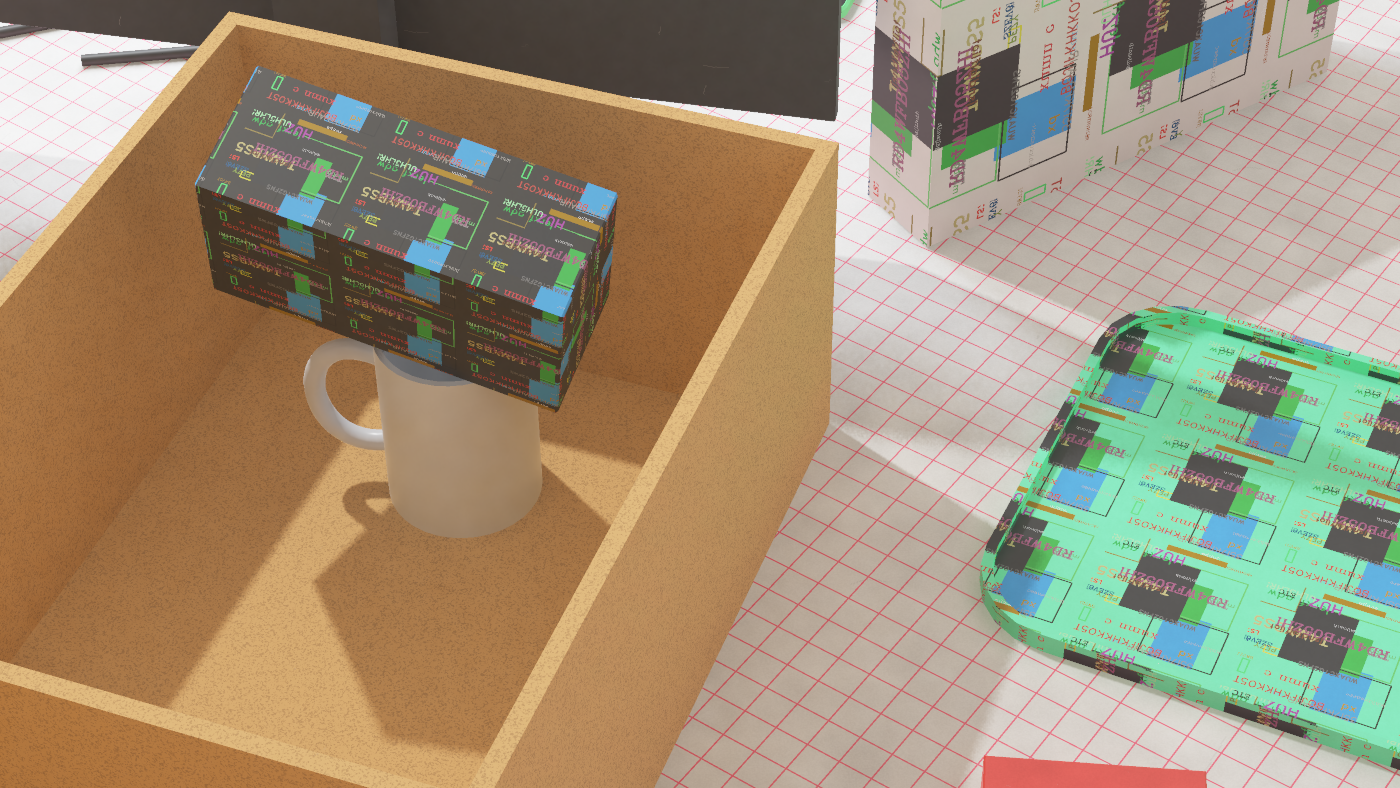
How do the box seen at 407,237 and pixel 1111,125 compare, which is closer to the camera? the box seen at 407,237
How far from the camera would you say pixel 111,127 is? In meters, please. 1.51 m
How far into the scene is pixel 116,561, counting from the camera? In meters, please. 1.27 m
